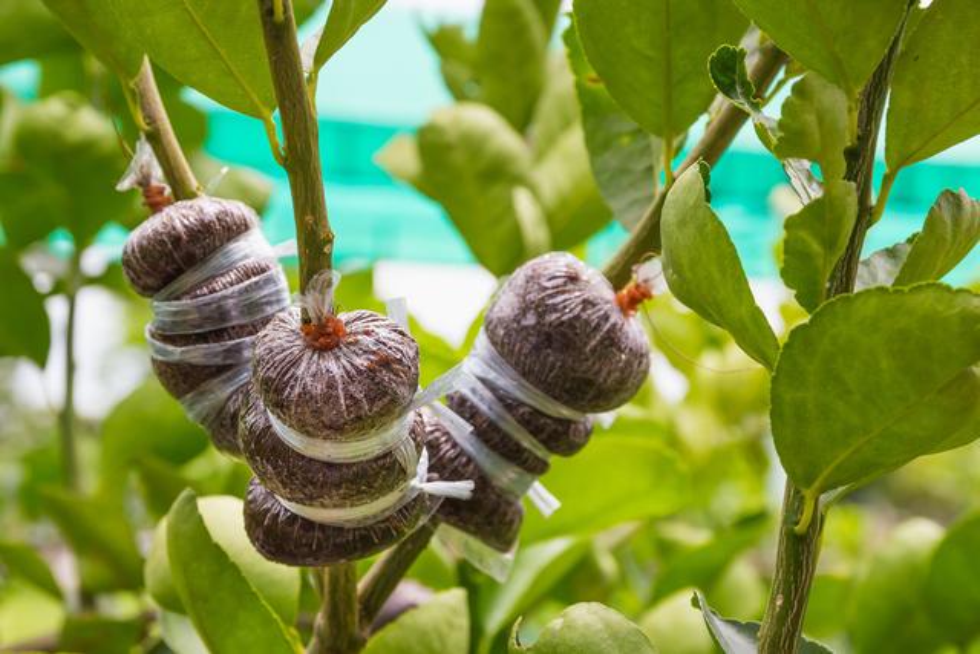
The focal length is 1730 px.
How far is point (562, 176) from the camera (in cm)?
95.7
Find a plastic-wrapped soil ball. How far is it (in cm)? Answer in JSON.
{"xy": [205, 372], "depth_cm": 62.1}
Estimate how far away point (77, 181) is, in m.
0.99
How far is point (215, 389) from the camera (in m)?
0.62
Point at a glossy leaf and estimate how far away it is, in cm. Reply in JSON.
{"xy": [614, 143], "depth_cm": 74.4}
